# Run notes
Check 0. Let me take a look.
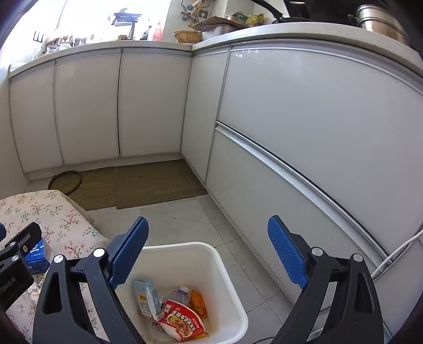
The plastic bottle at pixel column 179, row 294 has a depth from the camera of 38.3 centimetres.
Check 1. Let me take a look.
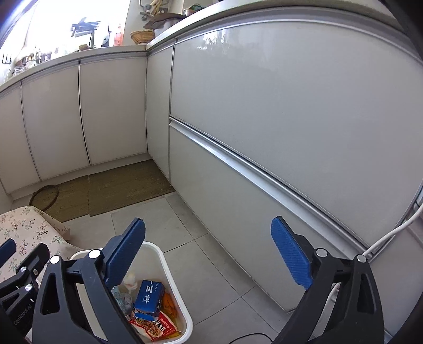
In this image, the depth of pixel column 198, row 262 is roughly 52.9 centimetres.
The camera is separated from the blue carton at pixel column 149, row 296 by 31.6 centimetres.
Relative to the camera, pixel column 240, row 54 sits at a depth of 25.6 centimetres.
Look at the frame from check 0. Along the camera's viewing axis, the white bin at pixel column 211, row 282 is 31.3 centimetres out.
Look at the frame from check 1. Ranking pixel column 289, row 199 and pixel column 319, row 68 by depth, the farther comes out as pixel column 289, row 199.
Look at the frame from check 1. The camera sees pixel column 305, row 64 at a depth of 16.8 centimetres.
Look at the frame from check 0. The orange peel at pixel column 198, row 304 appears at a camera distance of 36.0 centimetres.
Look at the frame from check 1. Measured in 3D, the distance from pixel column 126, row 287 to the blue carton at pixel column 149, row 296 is 7.3 centimetres.
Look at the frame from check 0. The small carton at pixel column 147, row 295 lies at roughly 28.4 centimetres from the camera.
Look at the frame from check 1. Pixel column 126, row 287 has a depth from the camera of 32.5 centimetres.
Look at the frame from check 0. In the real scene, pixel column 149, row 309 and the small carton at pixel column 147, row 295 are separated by 4.0 centimetres, point to point.
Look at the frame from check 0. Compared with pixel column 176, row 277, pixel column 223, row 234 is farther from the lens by 29.9 centimetres.
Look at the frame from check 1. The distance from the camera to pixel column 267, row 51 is 20.9 centimetres.
